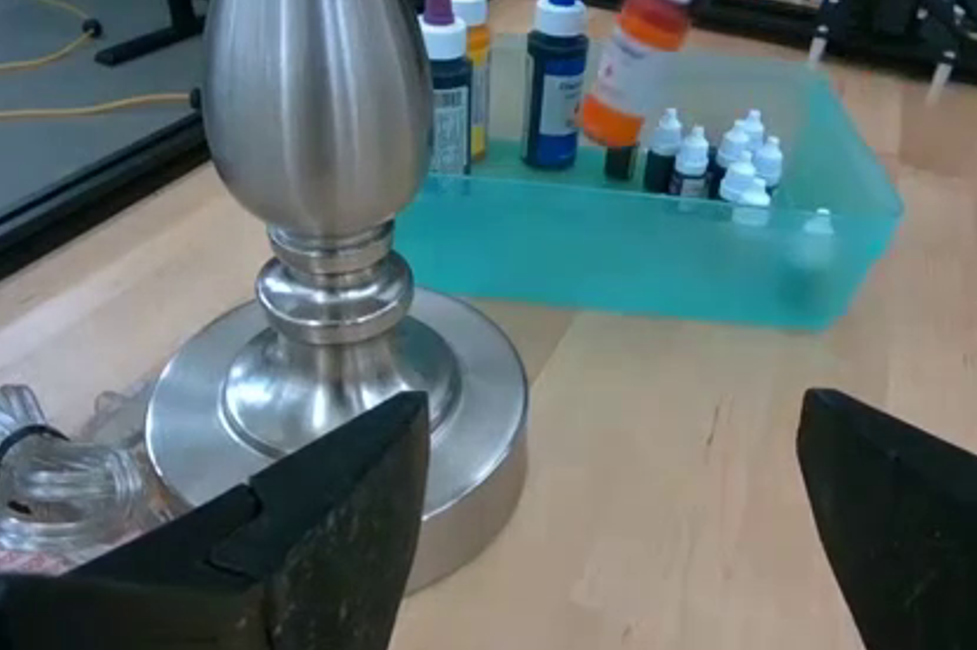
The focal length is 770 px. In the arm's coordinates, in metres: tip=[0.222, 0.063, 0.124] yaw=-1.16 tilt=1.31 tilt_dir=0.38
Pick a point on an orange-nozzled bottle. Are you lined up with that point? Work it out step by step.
Orange-nozzled bottle: at (641, 20)
Spot straight below the gripper: below the picture
Error right in the picture ≈ 0.019 m
Error up in the picture ≈ 0.187 m
Picture right, in the arm's axes = (cos(yaw), sin(yaw)) = (cos(-1.16), sin(-1.16)) = (0.399, -0.917)
Picture up, in the arm's axes = (-sin(yaw), cos(yaw)) = (0.917, 0.399)
Move = error right × picture right + error up × picture up = 0.019 × (0.399, -0.917) + 0.187 × (0.917, 0.399) = (0.179, 0.057) m
Target = tip + move = (0.222, 0.063) + (0.179, 0.057) = (0.401, 0.120) m
Distance to move = √(0.179² + 0.057²) = 0.188 m
Lined up (within 0.02 m)? 0.188 ≥ 0.02, so no
